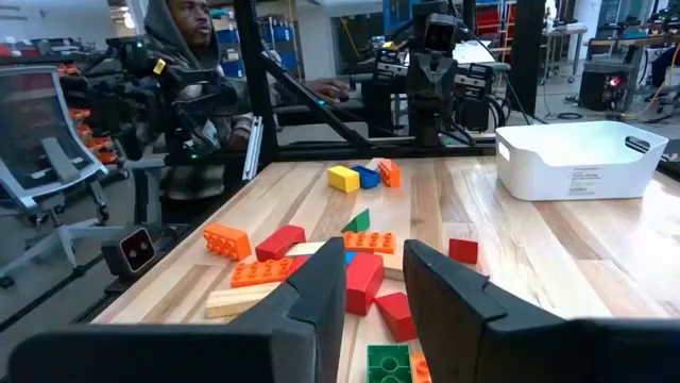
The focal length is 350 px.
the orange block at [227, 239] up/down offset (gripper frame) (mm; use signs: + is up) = -148
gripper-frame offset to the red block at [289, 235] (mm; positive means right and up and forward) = (-79, -140, 280)
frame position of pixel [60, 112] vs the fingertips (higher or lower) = higher
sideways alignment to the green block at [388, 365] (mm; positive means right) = 21
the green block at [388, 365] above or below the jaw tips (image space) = below
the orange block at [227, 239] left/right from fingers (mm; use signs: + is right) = -157
